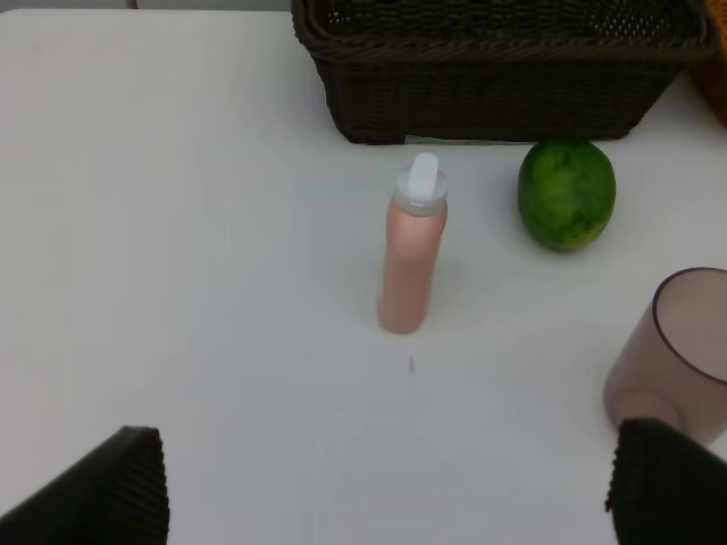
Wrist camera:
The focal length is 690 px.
If the screen darkens row by row starting at the top, which of the translucent mauve cup @ (667, 377) or the pink bottle @ (417, 209) goes dark first?
(A) the pink bottle (B) the translucent mauve cup
Answer:
A
Would a gripper moving from the green fruit @ (566, 184) to the pink bottle @ (417, 209) need to go rightward in the frame?
(A) yes (B) no
Answer:
B
Would swinging the camera left bring the green fruit @ (566, 184) closer to the middle of the image?
(A) yes (B) no
Answer:
B
